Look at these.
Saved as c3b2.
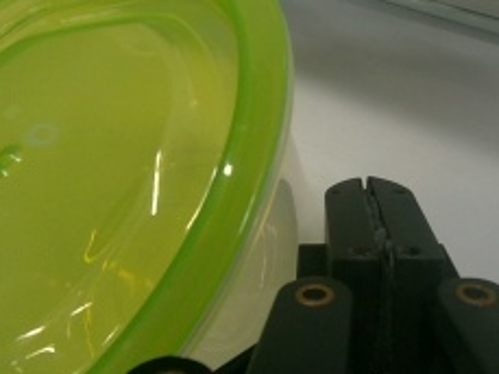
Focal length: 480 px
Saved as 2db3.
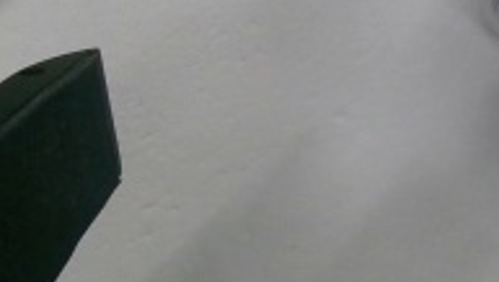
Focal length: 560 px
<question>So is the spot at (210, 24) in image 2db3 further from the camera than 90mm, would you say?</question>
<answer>Yep</answer>
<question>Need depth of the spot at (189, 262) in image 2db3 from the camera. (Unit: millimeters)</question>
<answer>~131mm</answer>
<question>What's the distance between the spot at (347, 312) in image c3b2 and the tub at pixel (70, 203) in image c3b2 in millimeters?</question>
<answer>~118mm</answer>
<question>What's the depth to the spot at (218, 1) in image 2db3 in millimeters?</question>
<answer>~158mm</answer>
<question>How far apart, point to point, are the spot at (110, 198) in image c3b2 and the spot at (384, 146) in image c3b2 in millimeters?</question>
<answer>~86mm</answer>
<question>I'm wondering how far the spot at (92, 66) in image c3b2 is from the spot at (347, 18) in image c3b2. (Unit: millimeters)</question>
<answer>~97mm</answer>
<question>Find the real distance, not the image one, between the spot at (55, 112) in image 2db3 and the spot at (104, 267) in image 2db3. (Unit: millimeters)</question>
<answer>~62mm</answer>
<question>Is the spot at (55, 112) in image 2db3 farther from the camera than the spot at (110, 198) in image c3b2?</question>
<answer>Nope</answer>
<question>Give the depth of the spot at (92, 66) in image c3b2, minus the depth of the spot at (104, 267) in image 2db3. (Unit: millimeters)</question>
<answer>55mm</answer>
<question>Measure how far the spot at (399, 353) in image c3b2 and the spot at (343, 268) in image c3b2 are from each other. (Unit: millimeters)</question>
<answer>~17mm</answer>
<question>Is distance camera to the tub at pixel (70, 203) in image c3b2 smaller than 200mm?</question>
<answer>Yep</answer>
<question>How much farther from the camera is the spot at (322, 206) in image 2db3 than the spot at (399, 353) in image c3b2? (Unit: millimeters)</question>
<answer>55mm</answer>
